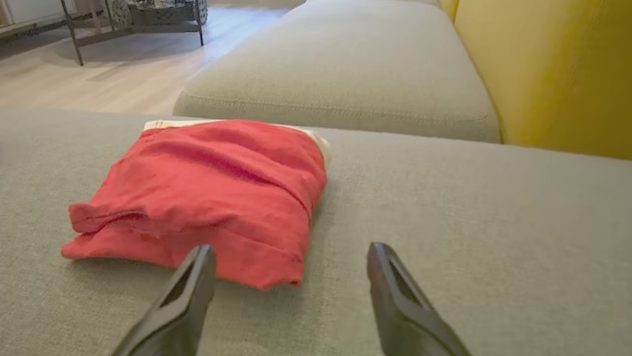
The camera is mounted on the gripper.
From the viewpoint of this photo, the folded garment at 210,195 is 21.4 centimetres away.
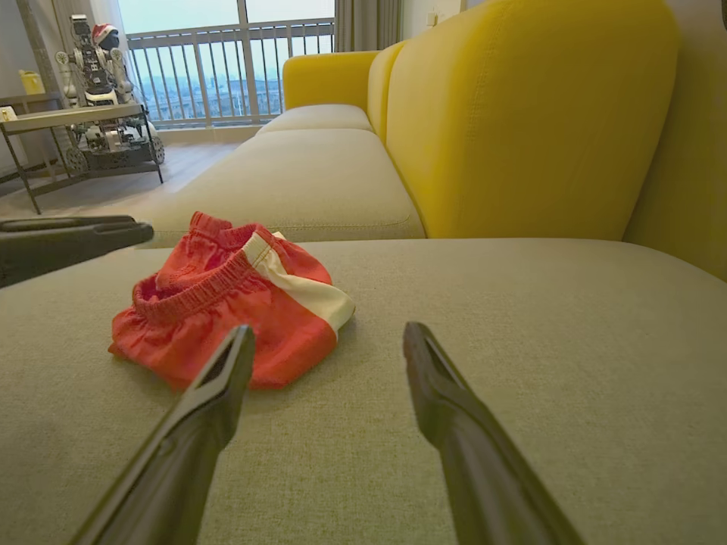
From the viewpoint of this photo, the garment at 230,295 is 25.3 centimetres away.
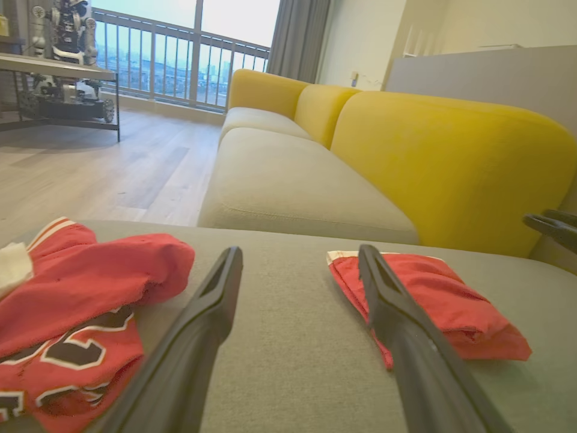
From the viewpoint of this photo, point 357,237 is 72.3 centimetres away.
